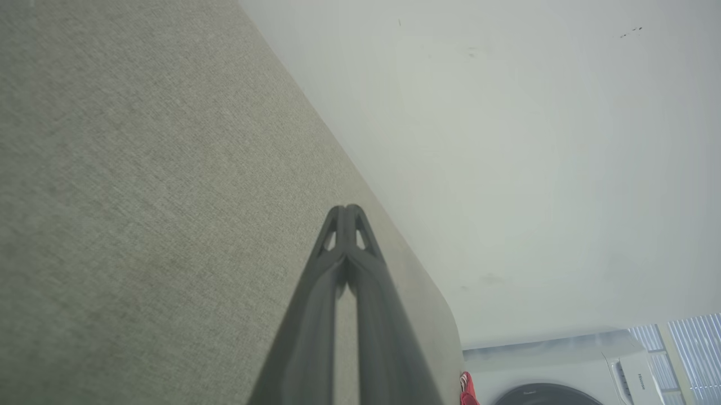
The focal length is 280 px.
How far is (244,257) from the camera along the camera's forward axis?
20.5 centimetres

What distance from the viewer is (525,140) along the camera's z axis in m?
0.61

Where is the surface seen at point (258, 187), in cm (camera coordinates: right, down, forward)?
(-8.8, -0.5, 24.3)

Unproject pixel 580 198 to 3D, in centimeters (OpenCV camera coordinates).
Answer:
(56.7, 1.4, 69.1)

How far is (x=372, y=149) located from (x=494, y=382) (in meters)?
1.12

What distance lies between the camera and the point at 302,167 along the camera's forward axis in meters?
0.31

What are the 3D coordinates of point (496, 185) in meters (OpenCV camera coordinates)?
(0.345, -0.019, 0.691)

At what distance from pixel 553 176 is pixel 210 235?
744 mm

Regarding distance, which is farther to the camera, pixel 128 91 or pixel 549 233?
pixel 549 233

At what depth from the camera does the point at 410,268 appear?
1.710 ft

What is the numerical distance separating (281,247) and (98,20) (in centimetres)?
20.4

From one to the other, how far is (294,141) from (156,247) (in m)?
0.20

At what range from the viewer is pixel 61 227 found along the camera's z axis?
12.2cm

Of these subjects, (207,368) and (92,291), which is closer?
(92,291)

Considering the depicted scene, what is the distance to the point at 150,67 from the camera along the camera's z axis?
0.19 m

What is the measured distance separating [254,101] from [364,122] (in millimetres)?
359

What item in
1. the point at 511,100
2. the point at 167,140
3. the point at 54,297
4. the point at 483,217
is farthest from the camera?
the point at 483,217

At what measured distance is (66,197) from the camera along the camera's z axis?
0.13m

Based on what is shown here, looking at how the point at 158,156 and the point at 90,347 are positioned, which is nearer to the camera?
the point at 90,347

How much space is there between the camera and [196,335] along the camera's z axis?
0.532ft

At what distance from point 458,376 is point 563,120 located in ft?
1.88

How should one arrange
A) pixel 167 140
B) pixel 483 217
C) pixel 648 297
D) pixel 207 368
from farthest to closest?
pixel 648 297, pixel 483 217, pixel 167 140, pixel 207 368

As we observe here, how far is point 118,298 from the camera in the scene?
0.13 meters
